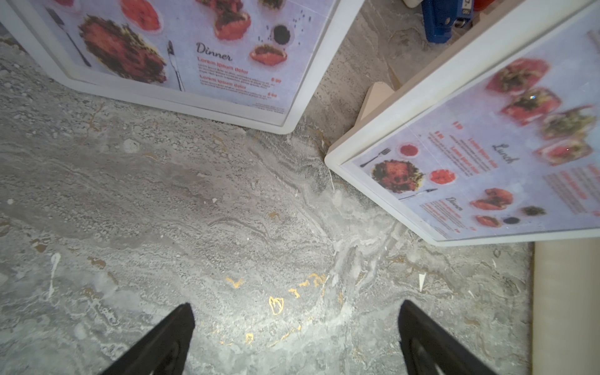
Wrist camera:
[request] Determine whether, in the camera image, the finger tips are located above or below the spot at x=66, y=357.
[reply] above
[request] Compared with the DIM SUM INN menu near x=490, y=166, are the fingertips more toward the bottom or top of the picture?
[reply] bottom
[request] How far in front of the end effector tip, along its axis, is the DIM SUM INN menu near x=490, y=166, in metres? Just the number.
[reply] 0.067
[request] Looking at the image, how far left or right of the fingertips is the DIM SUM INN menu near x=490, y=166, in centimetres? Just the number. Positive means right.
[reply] +12.8
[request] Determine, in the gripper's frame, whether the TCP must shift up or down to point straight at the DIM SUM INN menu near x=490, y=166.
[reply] up
